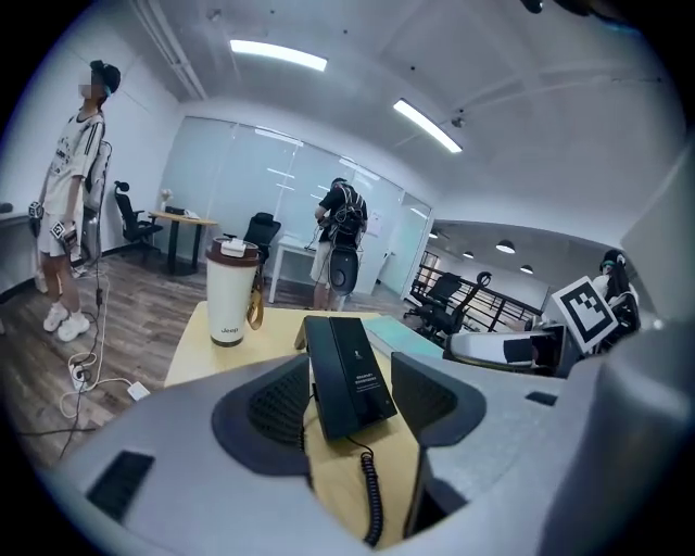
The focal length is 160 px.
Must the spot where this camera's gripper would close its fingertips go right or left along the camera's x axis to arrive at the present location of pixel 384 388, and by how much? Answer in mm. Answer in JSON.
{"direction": "right", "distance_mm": 50}

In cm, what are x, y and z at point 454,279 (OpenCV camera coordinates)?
(200.2, 8.5, 281.9)

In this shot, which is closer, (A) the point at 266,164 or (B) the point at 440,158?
(A) the point at 266,164

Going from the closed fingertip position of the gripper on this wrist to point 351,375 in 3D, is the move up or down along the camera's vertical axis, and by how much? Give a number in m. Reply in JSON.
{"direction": "down", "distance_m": 0.101}

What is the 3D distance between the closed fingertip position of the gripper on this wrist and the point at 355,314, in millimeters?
494

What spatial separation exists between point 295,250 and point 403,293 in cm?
292.6

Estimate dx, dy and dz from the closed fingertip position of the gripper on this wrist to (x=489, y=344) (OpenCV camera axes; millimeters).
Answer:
(114, 7, 1)

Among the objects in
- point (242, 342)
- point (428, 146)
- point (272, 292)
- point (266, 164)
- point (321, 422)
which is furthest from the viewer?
point (428, 146)

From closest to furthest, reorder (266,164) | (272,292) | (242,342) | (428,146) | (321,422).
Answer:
1. (321,422)
2. (242,342)
3. (272,292)
4. (266,164)
5. (428,146)

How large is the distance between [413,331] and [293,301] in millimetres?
1852

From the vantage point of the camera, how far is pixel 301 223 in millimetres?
2596

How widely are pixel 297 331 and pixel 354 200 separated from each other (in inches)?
54.30

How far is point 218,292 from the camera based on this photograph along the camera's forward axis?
21.4cm

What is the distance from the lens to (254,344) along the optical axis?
288 mm

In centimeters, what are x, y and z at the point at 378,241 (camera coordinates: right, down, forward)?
(58.2, -68.0, 323.6)

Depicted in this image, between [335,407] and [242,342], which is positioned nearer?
[335,407]

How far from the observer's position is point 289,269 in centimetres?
270.4

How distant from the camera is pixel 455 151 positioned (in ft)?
6.37

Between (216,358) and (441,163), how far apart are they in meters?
4.49

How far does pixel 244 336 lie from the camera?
0.973 feet

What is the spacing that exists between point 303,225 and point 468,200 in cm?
341.1

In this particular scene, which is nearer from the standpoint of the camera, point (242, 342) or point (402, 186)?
point (242, 342)

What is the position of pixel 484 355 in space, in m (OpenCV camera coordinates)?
(0.115, 0.068, 0.107)

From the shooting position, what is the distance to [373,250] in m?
3.24

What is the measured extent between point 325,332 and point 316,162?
2975 millimetres

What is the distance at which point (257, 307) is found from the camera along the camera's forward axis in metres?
0.28

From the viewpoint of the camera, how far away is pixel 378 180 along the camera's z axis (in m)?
2.89
